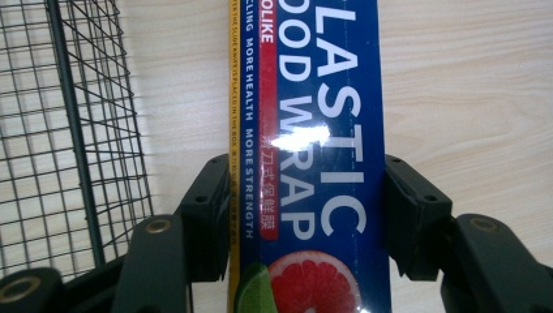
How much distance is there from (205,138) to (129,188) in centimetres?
5.8

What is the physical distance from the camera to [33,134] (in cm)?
17.4

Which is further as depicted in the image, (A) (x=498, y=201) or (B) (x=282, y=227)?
(A) (x=498, y=201)

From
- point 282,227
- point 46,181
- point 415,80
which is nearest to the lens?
point 282,227

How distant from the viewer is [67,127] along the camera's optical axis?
17.6 centimetres

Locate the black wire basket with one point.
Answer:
[64, 131]

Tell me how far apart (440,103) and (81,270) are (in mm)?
269

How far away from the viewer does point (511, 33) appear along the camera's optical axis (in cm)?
21.5

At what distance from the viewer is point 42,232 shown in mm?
175

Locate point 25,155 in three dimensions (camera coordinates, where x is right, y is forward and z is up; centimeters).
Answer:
(-15.5, 17.3, 0.1)

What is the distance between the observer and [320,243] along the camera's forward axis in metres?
0.072

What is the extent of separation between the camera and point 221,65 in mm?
188

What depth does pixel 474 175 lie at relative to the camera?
21.1cm

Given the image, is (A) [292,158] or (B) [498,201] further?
(B) [498,201]

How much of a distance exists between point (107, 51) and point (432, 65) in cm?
22.4

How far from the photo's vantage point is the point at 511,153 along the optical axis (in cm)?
21.5

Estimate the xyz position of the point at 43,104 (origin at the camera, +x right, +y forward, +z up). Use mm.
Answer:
(-145, 175, 32)

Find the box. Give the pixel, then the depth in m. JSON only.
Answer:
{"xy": [313, 78], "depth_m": 0.076}

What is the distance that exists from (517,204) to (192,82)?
0.256 m
